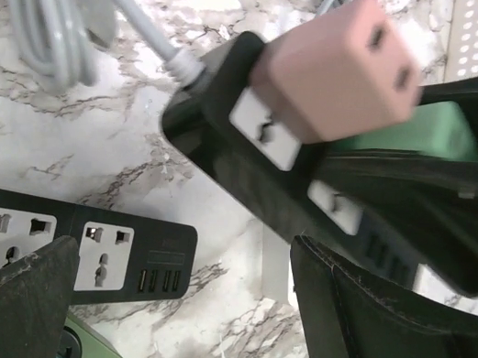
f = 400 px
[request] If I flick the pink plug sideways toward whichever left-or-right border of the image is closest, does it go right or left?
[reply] right
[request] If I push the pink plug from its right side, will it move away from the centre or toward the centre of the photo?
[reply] toward the centre
